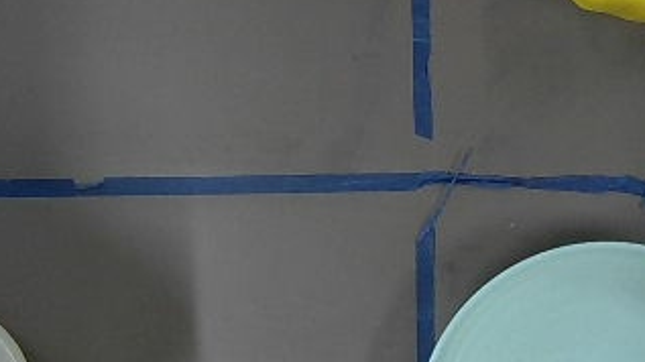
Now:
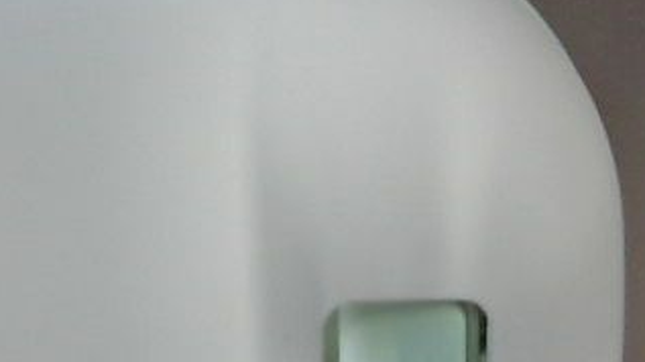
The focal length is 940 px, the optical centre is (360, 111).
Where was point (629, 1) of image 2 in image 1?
[142, 337]
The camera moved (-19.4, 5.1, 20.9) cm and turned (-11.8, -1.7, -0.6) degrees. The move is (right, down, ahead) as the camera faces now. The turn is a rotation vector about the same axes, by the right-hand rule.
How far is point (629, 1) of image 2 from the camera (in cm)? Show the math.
Match in image 1: (142, 337)
Lens distortion: small
Corrected for the turn = (142, 337) rotated by (11.8, 1.7, 0.6) degrees = (175, 136)
Shift in x = 175 - 629 = -454 px
Pixels from centre = 175 - 360 = -185 px
Depth = (focal length × move right - pixels from centre × move ahead) / shift = (940 × (-19.4) - (-185) × 20.9) / (-454) = (-18236 - (-3866.5)) / (-454) = -14369.5 / (-454) = 31.7 cm
